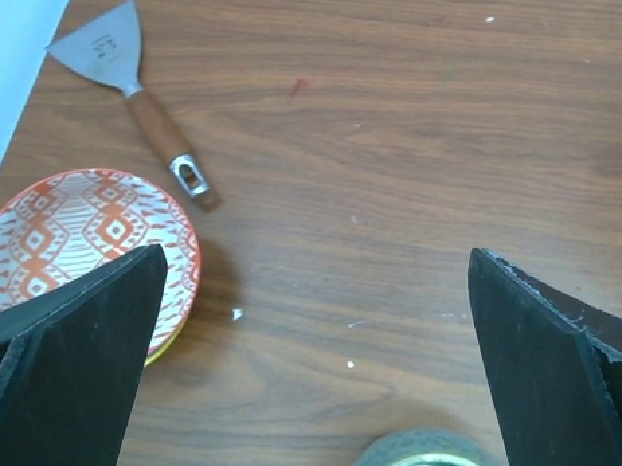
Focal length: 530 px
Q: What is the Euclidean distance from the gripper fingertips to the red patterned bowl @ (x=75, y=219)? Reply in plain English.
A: The gap between the jaw tips and the red patterned bowl is about 25 cm.
